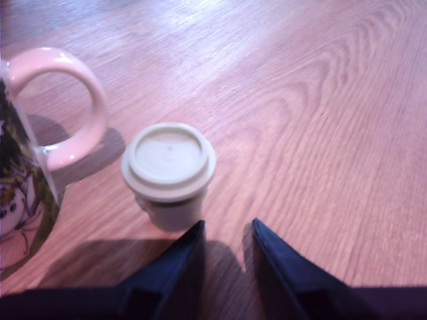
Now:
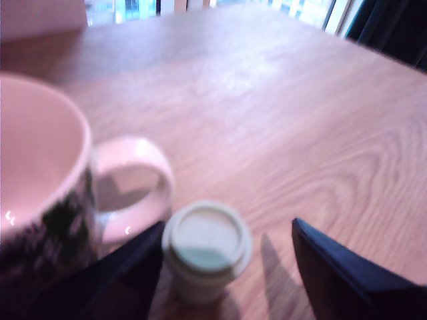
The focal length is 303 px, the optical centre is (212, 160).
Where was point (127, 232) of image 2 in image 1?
[72, 158]
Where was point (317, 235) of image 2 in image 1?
on the gripper
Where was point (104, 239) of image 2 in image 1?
[49, 165]
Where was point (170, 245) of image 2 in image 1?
moved
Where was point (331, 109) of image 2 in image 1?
[278, 28]
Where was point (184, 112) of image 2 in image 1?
[127, 54]
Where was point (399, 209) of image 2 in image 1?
[349, 104]
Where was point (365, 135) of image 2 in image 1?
[313, 47]
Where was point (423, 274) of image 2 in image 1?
[375, 153]
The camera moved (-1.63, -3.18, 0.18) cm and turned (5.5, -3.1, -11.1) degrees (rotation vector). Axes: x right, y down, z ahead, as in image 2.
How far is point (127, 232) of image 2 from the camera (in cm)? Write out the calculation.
In image 1: (72, 158)
Lens distortion: small
Without the rotation = (72, 158) rotated by (-5.5, 3.1, 11.1) degrees = (92, 162)
Disparity in y = 162 - 232 = -70 px
Pixels from centre = 162 - 160 = 2 px
Depth = (focal length * move down - pixels from centre * move ahead) / disparity = (303 * (-3.18) - 2 * 0.18) / (-70) = (-963.54 - 0.36) / (-70) = -963.9 / (-70) = 13.8 cm
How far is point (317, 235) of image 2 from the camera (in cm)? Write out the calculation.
In image 1: it moves with the camera, so can't triangulate
Depth ≈ 11.2 cm
